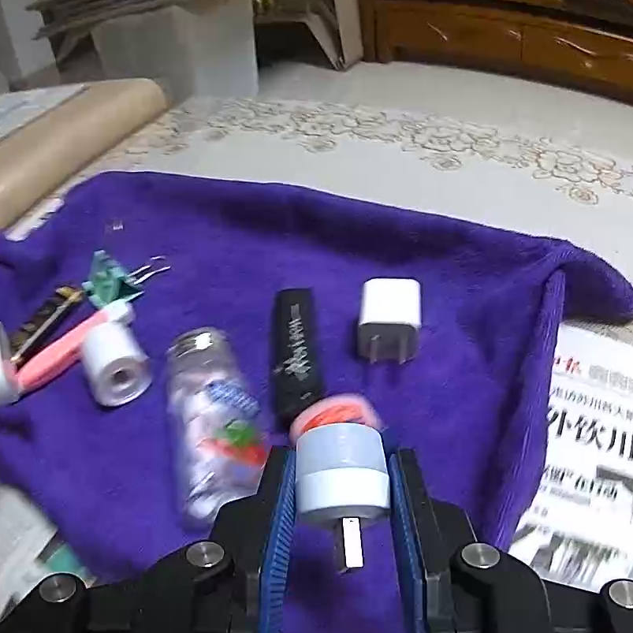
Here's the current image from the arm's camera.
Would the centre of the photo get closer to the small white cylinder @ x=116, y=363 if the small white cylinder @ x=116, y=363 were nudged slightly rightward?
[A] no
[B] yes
[B]
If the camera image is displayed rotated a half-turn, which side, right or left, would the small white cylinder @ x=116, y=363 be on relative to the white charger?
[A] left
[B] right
[B]
